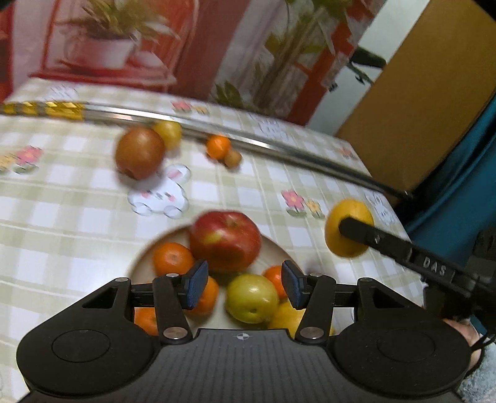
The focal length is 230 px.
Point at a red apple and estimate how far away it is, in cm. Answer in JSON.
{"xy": [225, 240], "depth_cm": 18.5}
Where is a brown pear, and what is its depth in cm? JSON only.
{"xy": [139, 152], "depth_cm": 23.0}
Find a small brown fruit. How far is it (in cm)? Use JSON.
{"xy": [232, 158], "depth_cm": 33.1}
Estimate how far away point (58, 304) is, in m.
0.141
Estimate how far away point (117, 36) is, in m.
0.397
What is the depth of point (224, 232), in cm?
18.8
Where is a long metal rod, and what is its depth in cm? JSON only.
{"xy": [248, 139], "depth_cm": 37.2}
